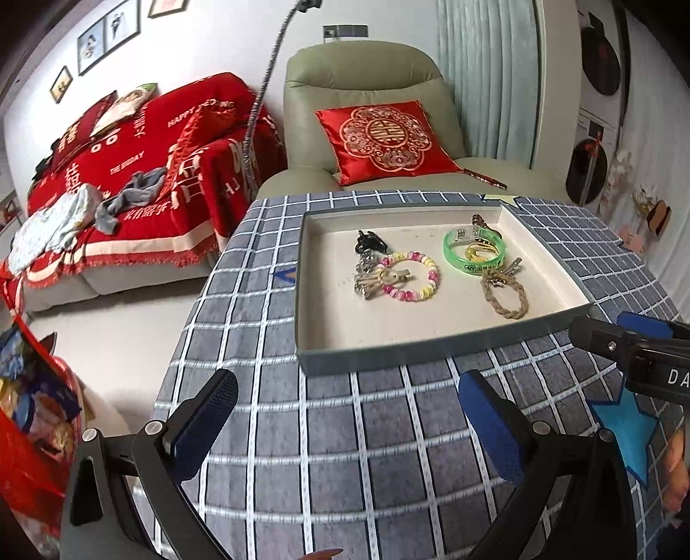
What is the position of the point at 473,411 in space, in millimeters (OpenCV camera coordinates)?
(49, 46, 89)

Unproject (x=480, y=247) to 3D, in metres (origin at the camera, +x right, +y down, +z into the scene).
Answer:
(0.166, -0.059, 0.302)

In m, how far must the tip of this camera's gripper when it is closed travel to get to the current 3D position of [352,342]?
0.09

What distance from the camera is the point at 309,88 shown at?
83.8 centimetres

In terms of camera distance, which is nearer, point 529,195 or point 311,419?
point 311,419

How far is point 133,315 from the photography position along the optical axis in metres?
1.00

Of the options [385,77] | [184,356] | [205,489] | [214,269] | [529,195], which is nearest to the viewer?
[205,489]

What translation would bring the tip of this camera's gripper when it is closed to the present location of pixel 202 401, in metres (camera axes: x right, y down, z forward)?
(-0.050, 0.002, -0.053)

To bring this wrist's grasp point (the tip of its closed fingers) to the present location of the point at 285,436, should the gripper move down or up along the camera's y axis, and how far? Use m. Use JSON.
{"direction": "down", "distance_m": 0.065}

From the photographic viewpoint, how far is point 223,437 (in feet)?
0.53

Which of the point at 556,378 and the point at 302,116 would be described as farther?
the point at 302,116

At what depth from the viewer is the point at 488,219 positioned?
345mm

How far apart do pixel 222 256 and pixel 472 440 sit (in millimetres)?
338

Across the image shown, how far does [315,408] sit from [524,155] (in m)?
1.19

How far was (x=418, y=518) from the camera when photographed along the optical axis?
0.12 metres

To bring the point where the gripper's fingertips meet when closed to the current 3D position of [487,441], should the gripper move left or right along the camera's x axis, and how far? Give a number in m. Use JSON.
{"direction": "right", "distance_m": 0.050}

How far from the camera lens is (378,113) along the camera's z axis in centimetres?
78.7

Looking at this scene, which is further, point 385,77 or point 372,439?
point 385,77

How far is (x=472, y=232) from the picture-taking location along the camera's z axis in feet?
0.98

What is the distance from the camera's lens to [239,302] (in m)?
0.26

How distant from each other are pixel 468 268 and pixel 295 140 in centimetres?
94.0

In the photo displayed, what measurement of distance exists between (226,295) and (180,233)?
651 mm

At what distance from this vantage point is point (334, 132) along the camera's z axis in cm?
80.1

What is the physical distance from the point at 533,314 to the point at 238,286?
1.037ft

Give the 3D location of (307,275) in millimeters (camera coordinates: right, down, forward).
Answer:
(-42, -19, 270)

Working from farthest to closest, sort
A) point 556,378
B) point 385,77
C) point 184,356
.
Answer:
1. point 385,77
2. point 184,356
3. point 556,378

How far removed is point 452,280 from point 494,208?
17.0 cm
